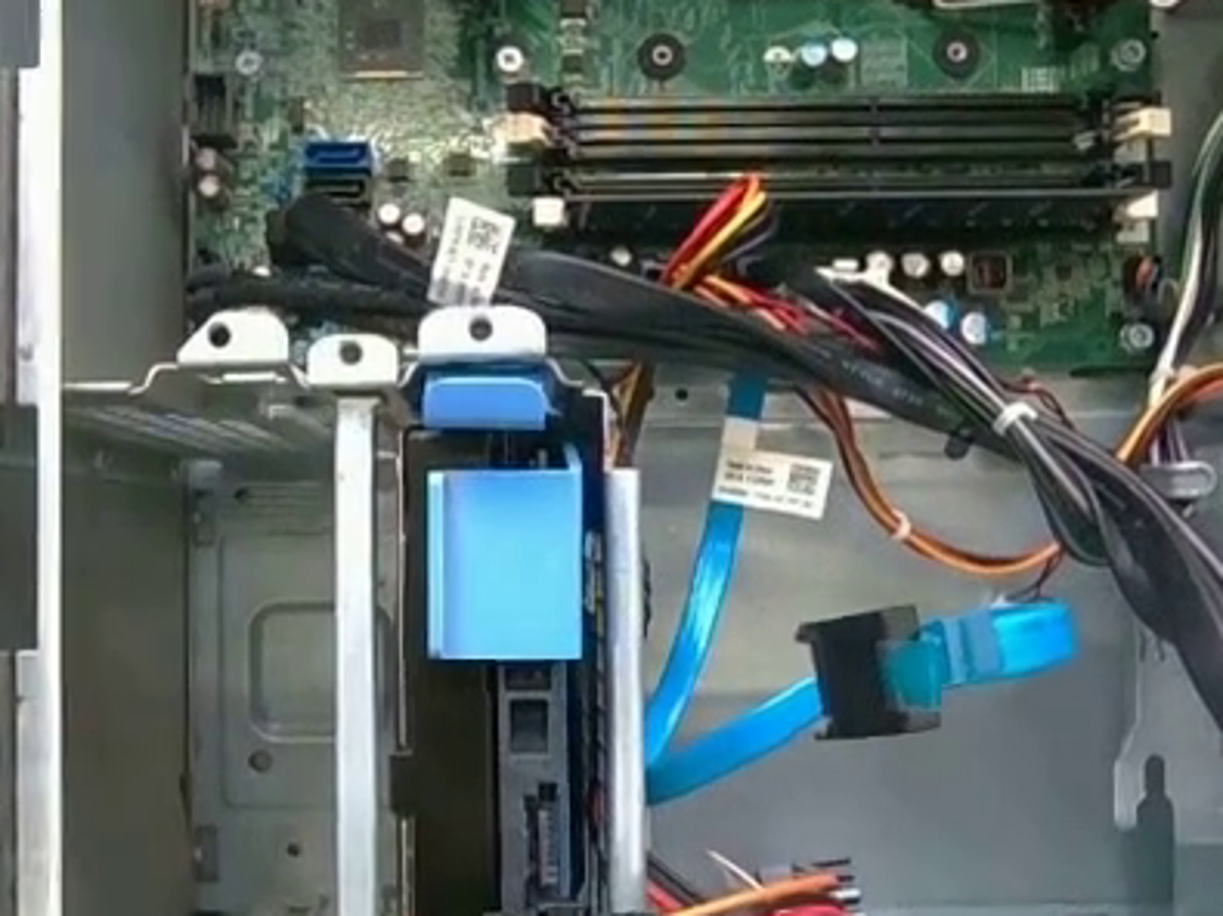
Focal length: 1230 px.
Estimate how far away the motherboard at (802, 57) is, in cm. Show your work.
Physical size ≈ 24.4 cm
Opposite edges: (196, 57), (1153, 57)
Size in pixels = 1153 - 196 = 957 px
Distance = focal length * physical size / size in pixels = 1230 * 24.4 / 957 = 31.4 cm
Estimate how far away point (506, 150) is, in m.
0.303
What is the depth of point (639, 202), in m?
0.291
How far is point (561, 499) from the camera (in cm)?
17.0
